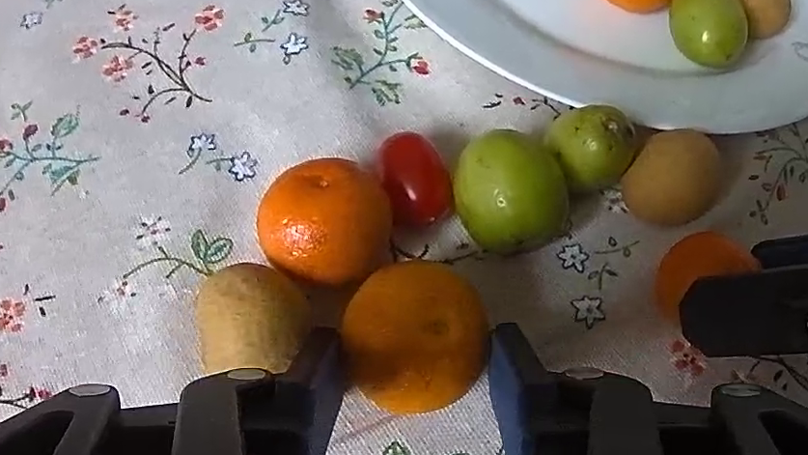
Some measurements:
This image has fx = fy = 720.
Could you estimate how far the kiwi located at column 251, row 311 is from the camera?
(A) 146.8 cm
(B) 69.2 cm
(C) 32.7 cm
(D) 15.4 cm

(D) 15.4 cm

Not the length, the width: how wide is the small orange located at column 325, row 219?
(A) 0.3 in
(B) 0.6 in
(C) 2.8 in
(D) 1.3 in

(D) 1.3 in

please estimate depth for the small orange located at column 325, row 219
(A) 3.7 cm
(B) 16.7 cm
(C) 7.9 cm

(B) 16.7 cm

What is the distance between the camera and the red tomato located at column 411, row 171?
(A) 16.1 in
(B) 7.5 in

(B) 7.5 in

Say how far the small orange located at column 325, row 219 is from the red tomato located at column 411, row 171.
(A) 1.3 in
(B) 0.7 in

(A) 1.3 in

